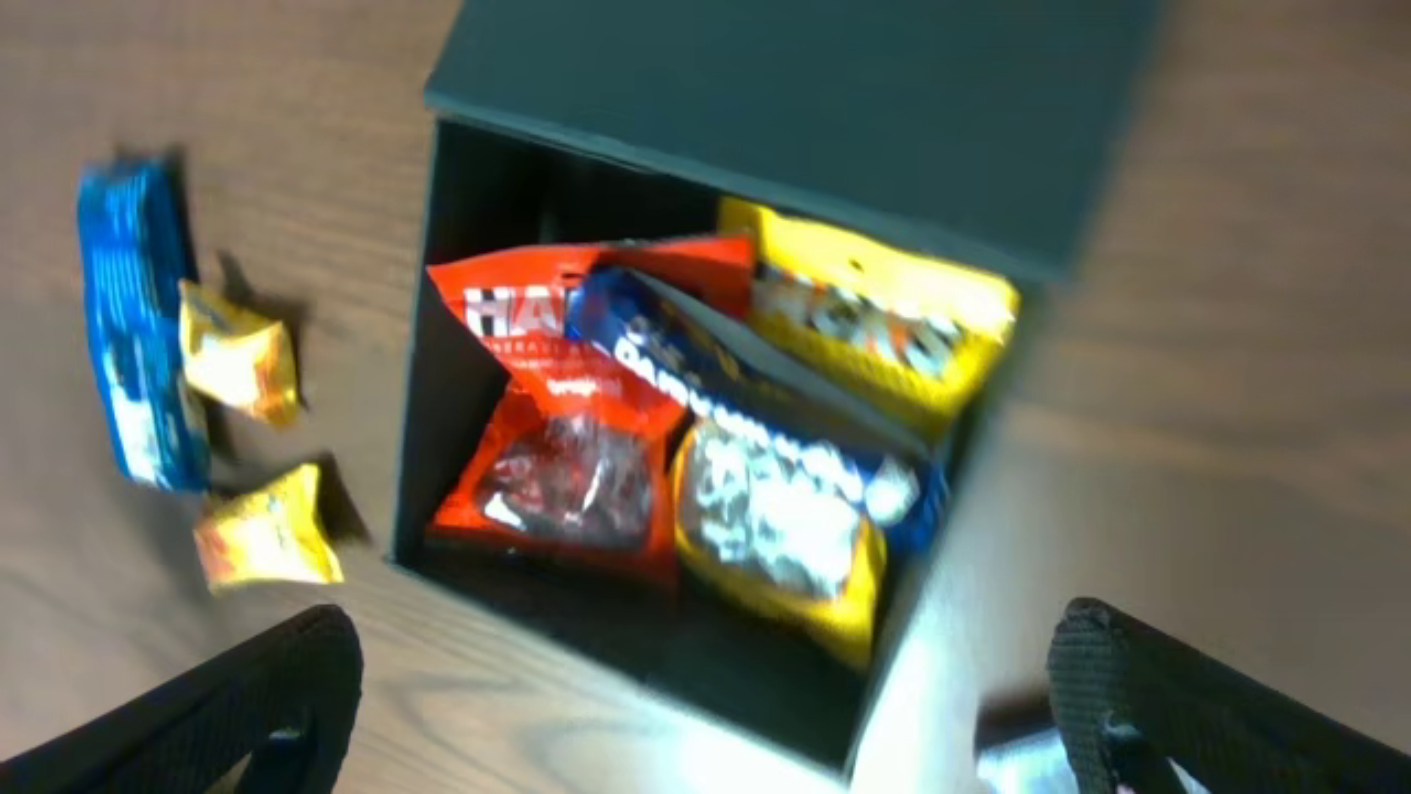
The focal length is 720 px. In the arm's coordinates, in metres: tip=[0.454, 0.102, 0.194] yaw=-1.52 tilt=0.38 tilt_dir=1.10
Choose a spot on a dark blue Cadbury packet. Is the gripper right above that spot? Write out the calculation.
Dark blue Cadbury packet: pixel (139, 265)
Where the gripper would land: (857, 388)
Error right in the picture ≈ -0.360 m
Error up in the picture ≈ 0.031 m
Picture right, in the arm's axes = (cos(yaw), sin(yaw)) = (cos(-1.52), sin(-1.52)) = (0.051, -0.999)
Picture up, in the arm's axes = (-sin(yaw), cos(yaw)) = (0.999, 0.051)
Move = error right × picture right + error up × picture up = -0.360 × (0.051, -0.999) + 0.031 × (0.999, 0.051) = (0.013, 0.361) m
New position = tip + move = (0.454, 0.102) + (0.013, 0.361) = (0.467, 0.463) m
Distance to move = √(0.013² + 0.361²) = 0.361 m
Lined up (within 0.02 m)? 0.361 ≥ 0.02, so no
